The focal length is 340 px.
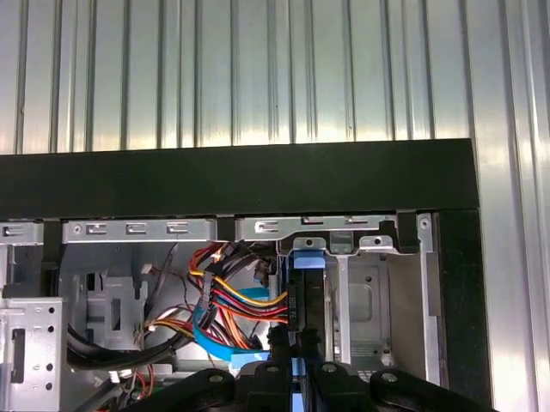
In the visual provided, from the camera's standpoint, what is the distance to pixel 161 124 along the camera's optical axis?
0.363 meters

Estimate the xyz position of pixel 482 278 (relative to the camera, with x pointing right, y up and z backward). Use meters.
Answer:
(0.099, -0.033, -0.161)

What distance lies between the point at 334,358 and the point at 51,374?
0.503 ft

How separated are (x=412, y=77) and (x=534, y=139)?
0.450ft

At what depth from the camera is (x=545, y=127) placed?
0.340m

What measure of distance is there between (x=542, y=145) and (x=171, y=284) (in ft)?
1.306

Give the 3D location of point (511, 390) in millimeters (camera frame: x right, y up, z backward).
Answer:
(224, -170, -318)

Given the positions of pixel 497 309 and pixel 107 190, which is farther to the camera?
pixel 497 309

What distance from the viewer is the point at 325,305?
18.6cm

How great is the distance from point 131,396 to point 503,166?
424 mm

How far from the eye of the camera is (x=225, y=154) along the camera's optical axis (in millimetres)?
173

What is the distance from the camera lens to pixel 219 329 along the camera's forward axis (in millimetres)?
279

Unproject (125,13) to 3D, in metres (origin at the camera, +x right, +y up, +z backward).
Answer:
(-0.166, 0.220, -0.375)

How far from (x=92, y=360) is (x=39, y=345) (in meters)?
0.063

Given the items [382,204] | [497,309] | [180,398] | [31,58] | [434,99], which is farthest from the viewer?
[31,58]

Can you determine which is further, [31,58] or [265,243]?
[31,58]

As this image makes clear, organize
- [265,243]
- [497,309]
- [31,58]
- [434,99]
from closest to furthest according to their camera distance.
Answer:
[265,243], [497,309], [434,99], [31,58]

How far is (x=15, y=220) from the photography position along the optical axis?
0.595 feet

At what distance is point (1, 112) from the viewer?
1.216 feet

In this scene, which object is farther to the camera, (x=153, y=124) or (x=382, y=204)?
(x=153, y=124)

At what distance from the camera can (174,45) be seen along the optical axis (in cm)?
36.8

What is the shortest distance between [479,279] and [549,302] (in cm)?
23.8

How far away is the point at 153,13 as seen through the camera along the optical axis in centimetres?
37.2
